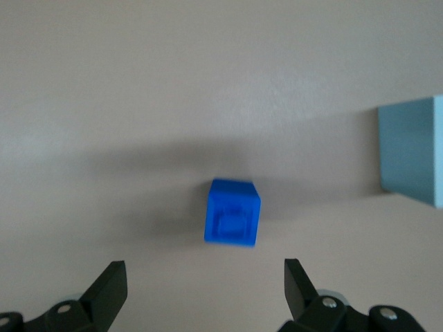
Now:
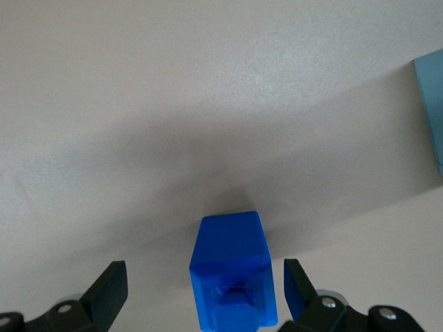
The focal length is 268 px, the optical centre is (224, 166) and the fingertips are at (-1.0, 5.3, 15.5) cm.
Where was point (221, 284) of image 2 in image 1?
[227, 208]
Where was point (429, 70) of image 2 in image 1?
[387, 116]
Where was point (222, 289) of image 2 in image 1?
[227, 210]
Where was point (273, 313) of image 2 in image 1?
[253, 238]
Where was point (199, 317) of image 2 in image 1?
[205, 231]
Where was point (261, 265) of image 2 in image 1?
[254, 202]
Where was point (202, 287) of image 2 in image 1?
[214, 207]
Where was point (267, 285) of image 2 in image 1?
[255, 216]
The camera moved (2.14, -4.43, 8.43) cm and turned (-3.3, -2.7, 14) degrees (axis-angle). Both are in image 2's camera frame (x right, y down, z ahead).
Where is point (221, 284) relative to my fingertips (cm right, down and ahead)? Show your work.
Same point in image 1: (227, 208)
Lens distortion: small
With the camera's turn undone = (227, 208) rotated by (3.3, 2.7, -14) degrees = (248, 189)
Disparity in y = 189 − 284 = -95 px
Pixels from centre = 189 − 166 = 23 px
Depth = (focal length × move down − pixels from centre × move ahead) ÷ disparity = (268 × (-4.43) − 23 × 8.43) ÷ (-95) = (-1187.24 − 193.89) ÷ (-95) = -1381.13 ÷ (-95) = 14.5 cm
Right of the camera = (x − centre x) × depth ÷ focal length = (221 − 224) × 14.5 ÷ 268 = -0.2 cm
Down from the camera = (y − centre y) × depth ÷ focal length = (284 − 166) × 14.5 ÷ 268 = 6.4 cm
From the fingertips = (right, down, depth) − fingertips = (-0.2, 6.4, 14.5) − (-1.0, 5.3, 15.5) = (0.8, 1.1, -1.0) cm
Would closing now pinch that exact spot? maybe
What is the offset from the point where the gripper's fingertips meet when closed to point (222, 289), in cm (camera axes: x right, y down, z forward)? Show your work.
Same point in image 1: (227, 210)
Lens distortion: small
With the camera's turn undone = (227, 210) rotated by (3.3, 2.7, -14) degrees = (248, 191)
Disparity in y = 191 − 289 = -98 px
Pixels from centre = 191 − 166 = 25 px
Depth = (focal length × move down − pixels from centre × move ahead) ÷ disparity = (268 × (-4.43) − 25 × 8.43) ÷ (-98) = (-1187.24 − 210.75) ÷ (-98) = -1397.99 ÷ (-98) = 14.3 cm
Right of the camera = (x − centre x) × depth ÷ focal length = (222 − 224) × 14.3 ÷ 268 = -0.1 cm
Down from the camera = (y − centre y) × depth ÷ focal length = (289 − 166) × 14.3 ÷ 268 = 6.6 cm
From the fingertips = (right, down, depth) − fingertips = (-0.1, 6.6, 14.3) − (-1.0, 5.3, 15.5) = (0.9, 1.3, -1.2) cm
Would closing now pinch that exact spot? maybe
